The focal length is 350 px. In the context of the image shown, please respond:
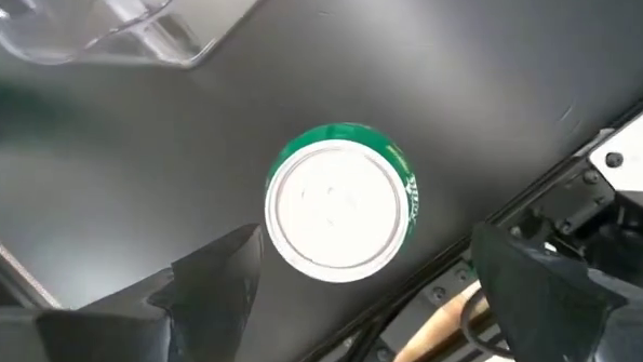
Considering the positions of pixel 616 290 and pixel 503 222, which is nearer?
pixel 616 290

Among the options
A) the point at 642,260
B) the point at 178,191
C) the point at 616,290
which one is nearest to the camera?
the point at 616,290

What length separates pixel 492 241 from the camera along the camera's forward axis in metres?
0.091

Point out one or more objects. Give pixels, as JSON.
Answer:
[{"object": "green soda can", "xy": [335, 202]}]

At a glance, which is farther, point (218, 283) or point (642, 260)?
point (642, 260)

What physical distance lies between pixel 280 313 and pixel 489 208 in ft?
0.597

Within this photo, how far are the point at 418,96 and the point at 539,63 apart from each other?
8.1cm

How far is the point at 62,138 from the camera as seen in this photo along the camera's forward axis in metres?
0.283

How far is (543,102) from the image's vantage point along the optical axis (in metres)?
0.226

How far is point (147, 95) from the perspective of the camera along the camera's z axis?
26.6 cm

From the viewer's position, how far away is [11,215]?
1.004 ft

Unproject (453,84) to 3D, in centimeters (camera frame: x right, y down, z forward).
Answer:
(9.0, -6.5, 23.3)

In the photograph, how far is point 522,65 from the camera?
0.735 ft

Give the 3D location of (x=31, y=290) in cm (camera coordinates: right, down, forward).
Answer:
(-25.8, 9.7, 31.9)

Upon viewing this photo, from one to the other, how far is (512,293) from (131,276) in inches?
12.15

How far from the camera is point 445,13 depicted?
22.5 centimetres

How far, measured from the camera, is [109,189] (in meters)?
0.287

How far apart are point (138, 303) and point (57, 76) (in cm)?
29.2
